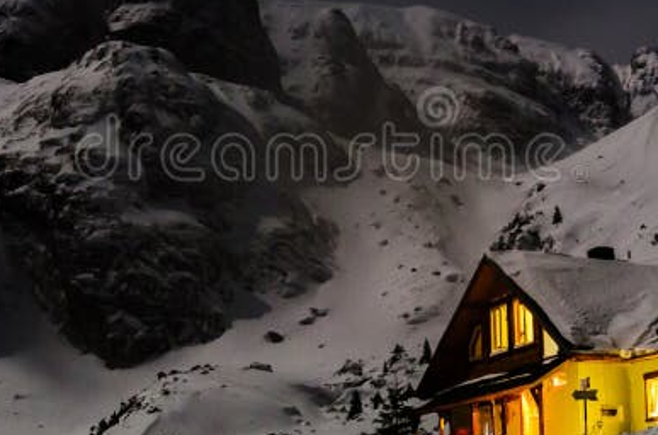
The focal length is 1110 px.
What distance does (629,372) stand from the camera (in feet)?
109

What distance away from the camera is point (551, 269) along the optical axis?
1448 inches

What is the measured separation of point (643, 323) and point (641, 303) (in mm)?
1653

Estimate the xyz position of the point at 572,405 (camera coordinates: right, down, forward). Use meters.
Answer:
(7.05, 5.42, 32.81)

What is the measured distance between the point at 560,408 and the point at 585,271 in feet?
19.5

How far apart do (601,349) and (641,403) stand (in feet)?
6.32

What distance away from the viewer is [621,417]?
3283 cm

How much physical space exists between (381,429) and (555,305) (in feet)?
27.0

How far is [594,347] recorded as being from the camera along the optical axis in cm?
3264

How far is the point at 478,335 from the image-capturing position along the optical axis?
40.2m

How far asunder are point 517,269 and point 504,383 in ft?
13.6

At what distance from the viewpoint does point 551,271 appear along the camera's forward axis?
36660 millimetres

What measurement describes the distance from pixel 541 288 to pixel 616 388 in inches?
161

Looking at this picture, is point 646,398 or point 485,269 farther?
point 485,269

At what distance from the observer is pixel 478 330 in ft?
132

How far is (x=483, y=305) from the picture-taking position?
3968cm

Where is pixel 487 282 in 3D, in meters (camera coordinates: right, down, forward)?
(5.50, 2.26, 38.99)

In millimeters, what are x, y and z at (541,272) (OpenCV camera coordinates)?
(6915, 1782, 36476)

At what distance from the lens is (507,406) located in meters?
37.3
